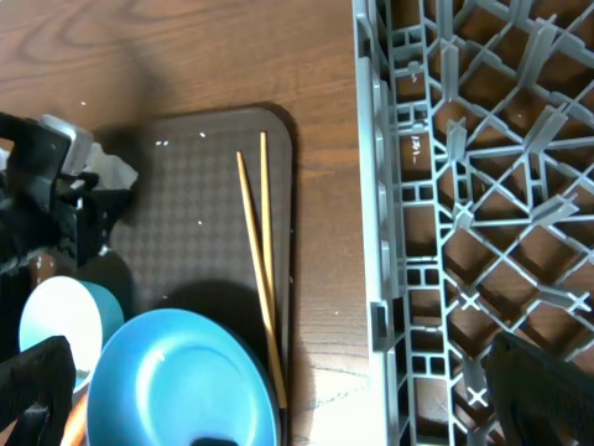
From the camera's view, which side of the gripper, right or left, is the same side the light-blue cup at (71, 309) is on?
Answer:
left
From the camera's perspective, if the gripper moves sideways to knock the light-blue cup aside, is the gripper side farthest from the light-blue cup its right or left?
Answer:
right
